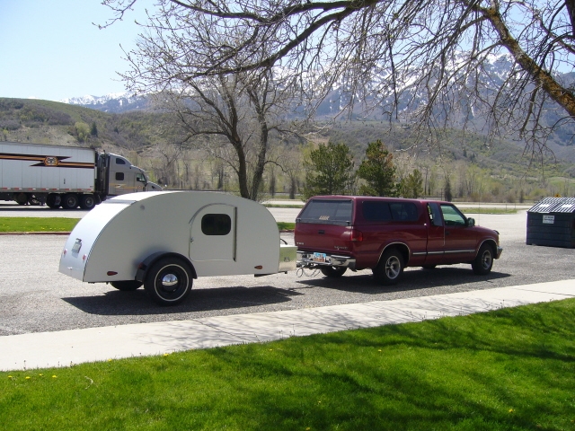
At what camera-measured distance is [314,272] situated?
1485cm

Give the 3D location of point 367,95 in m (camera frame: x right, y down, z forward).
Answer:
(1.30, -1.96, 9.81)

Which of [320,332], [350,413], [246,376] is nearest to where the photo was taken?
[350,413]

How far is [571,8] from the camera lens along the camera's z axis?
763cm

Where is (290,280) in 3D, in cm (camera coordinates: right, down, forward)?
(7, 149, 1369)

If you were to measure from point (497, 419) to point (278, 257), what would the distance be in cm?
669

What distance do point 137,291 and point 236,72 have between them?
15.1 feet

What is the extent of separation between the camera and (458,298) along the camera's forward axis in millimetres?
11680

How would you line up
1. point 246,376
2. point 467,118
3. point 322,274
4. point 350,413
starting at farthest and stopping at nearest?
point 322,274 → point 467,118 → point 246,376 → point 350,413

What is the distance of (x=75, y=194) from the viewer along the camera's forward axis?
1578 inches

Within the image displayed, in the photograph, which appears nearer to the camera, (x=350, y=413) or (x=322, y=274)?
(x=350, y=413)

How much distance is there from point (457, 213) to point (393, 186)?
80.6 ft

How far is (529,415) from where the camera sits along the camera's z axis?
5246 mm

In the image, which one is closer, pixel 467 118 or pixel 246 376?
pixel 246 376

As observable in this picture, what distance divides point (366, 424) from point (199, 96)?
2014cm

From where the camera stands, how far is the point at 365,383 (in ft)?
19.2

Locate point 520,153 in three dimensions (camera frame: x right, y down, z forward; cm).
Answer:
(390, -103, 1004)

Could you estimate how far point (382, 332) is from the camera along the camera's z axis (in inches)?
323

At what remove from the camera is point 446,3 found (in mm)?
9031

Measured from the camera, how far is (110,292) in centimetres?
1108

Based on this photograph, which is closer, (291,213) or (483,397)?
(483,397)

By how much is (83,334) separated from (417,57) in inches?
249

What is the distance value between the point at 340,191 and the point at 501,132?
28.9m
